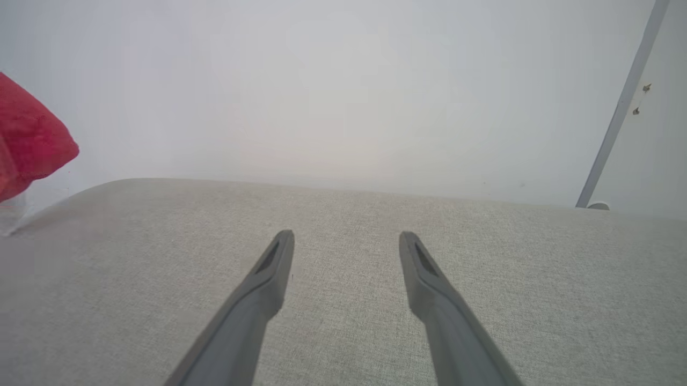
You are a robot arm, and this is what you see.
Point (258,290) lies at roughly 7.7 cm from the camera.
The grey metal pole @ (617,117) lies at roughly 40.4 cm from the camera.
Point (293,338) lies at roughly 19.0 cm from the camera.
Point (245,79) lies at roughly 50.4 cm from the camera.
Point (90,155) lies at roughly 73.4 cm from the camera.
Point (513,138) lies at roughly 44.2 cm from the camera.
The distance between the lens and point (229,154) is 60.3 cm.
